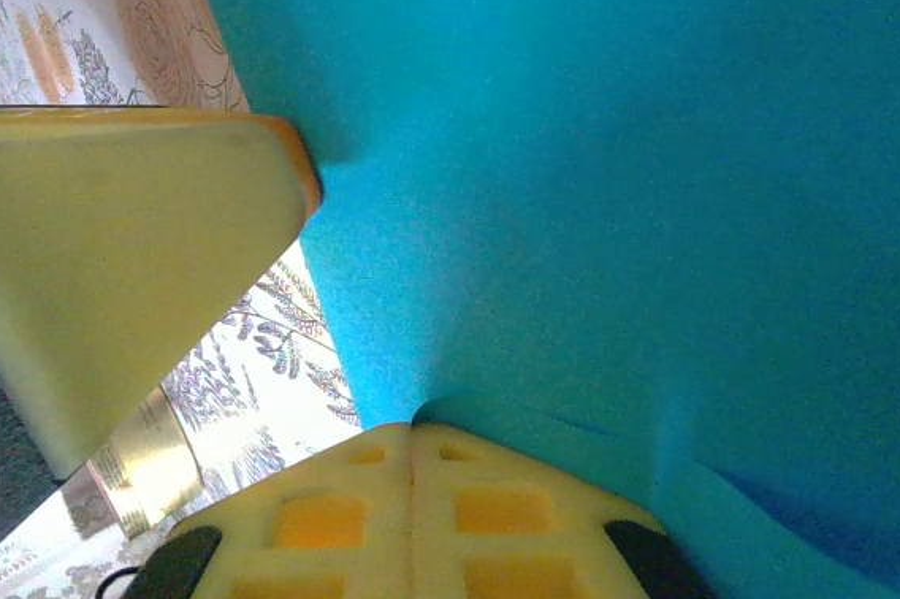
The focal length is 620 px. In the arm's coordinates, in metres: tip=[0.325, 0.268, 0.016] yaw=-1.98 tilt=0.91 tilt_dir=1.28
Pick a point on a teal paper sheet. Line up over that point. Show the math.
Teal paper sheet: pixel (587, 76)
Where the gripper would land: (433, 438)
Offset right in the image ~ 0.020 m
Offset up in the image ~ 0.062 m
Image right, in the arm's axes = (cos(yaw), sin(yaw)) = (cos(-1.98), sin(-1.98)) = (-0.398, -0.917)
Image up, in the arm's axes = (-sin(yaw), cos(yaw)) = (0.917, -0.398)
Move = offset right * image right + offset up * image up = 0.020 * (-0.398, -0.917) + 0.062 * (0.917, -0.398) = (0.049, -0.043) m
Goal = tip + move = (0.325, 0.268) + (0.049, -0.043) = (0.374, 0.225) m
Distance to move = sqrt(0.049**2 + (-0.043)**2) = 0.065 m
Lined up before moving (within 0.02 m)? 0.065 >= 0.02, so no
